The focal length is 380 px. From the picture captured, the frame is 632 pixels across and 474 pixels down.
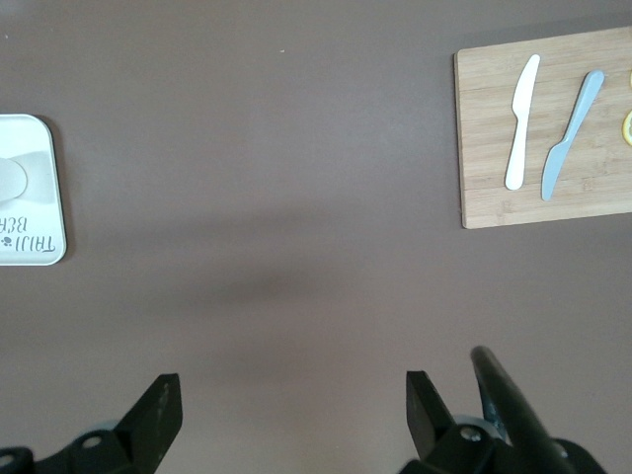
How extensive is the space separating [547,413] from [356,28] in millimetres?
644

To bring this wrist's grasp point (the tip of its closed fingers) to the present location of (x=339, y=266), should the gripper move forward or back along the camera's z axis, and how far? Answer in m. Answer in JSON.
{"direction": "forward", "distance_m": 0.403}

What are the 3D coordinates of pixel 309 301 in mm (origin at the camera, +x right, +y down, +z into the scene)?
(-13, 95, 578)

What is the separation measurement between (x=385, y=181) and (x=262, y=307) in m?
0.263

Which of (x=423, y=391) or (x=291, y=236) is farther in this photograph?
(x=291, y=236)

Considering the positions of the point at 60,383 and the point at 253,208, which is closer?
the point at 253,208

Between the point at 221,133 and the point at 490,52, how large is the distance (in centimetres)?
37.4

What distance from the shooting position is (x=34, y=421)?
636 mm

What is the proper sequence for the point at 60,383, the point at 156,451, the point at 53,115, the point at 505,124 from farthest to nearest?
the point at 60,383
the point at 53,115
the point at 505,124
the point at 156,451

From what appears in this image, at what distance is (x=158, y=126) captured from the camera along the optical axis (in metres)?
0.540

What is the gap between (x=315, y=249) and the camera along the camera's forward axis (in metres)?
0.564

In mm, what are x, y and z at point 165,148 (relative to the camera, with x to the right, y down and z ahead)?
(-219, -129, 545)

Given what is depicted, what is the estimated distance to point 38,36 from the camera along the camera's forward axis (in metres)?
0.523

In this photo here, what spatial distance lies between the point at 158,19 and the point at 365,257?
1.431 feet

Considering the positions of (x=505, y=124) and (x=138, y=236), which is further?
(x=138, y=236)

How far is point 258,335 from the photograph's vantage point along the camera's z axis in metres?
0.592

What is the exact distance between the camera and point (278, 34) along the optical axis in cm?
51.2

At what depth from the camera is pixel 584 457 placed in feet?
0.301

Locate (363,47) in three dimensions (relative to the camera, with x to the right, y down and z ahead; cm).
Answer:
(6.1, -25.7, 51.1)

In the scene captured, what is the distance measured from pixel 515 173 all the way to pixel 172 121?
48.2 centimetres

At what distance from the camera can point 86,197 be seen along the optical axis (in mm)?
563

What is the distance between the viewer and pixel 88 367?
614 millimetres

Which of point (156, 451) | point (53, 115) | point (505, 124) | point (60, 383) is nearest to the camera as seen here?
point (156, 451)

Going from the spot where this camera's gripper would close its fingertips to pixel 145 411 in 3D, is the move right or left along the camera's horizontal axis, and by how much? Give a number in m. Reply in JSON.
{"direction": "left", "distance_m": 0.044}

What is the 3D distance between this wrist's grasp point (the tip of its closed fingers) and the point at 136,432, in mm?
66

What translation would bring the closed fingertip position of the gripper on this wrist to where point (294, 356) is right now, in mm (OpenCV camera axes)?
(-26, 125, 432)

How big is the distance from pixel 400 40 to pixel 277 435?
0.625 metres
